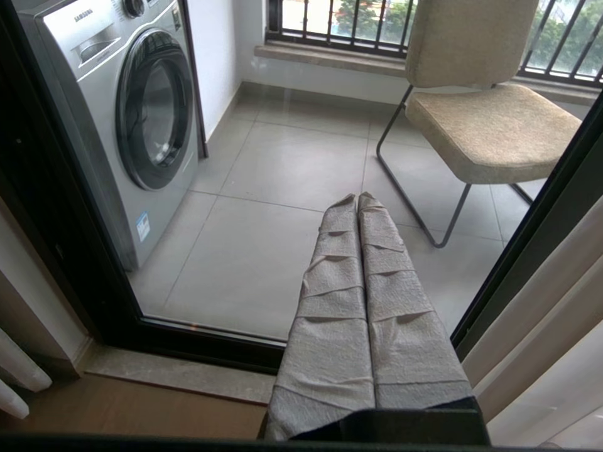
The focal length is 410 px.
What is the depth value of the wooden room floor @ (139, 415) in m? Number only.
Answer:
0.97
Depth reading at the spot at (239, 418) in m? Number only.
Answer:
0.97
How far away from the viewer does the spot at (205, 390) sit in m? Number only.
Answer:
1.01
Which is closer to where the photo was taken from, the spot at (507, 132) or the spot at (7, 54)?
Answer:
spot at (7, 54)
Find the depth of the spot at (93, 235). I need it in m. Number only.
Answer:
0.81
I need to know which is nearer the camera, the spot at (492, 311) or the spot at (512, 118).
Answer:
spot at (492, 311)
